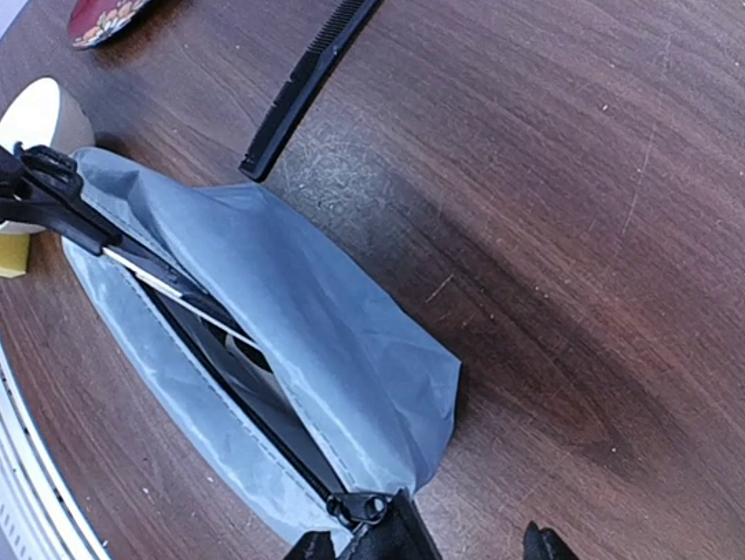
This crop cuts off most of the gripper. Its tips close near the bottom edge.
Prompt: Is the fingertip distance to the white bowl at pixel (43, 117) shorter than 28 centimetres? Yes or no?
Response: No.

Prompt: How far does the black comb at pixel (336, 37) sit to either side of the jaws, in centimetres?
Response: Left by 5.3 centimetres.

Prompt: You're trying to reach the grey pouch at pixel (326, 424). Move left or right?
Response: Left.

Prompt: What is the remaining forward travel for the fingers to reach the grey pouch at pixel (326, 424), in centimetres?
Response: 3.2 centimetres.

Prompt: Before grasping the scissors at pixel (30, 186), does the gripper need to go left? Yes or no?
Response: Yes.

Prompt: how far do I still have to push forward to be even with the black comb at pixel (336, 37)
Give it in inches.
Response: 9.0 inches.

